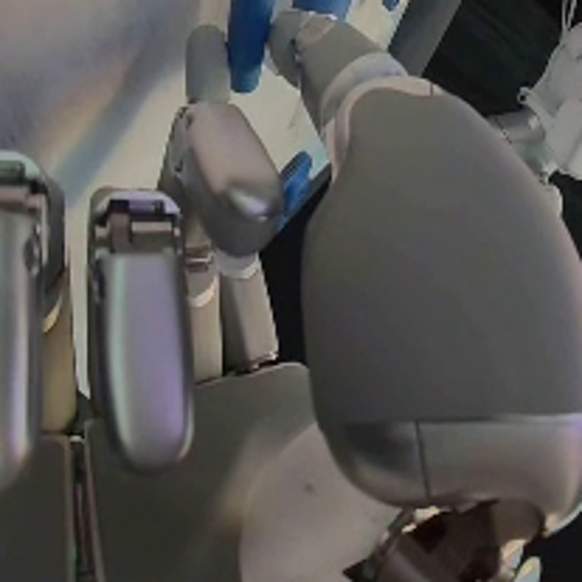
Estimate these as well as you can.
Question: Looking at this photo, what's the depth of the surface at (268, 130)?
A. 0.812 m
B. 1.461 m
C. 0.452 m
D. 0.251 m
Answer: D

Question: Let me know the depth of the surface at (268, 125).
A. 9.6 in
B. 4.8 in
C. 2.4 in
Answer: A

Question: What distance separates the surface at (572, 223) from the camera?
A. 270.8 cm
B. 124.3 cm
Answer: B

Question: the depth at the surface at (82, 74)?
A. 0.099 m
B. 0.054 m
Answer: A

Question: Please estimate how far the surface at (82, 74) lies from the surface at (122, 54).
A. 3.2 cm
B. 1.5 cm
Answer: B

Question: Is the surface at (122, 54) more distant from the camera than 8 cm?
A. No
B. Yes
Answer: B

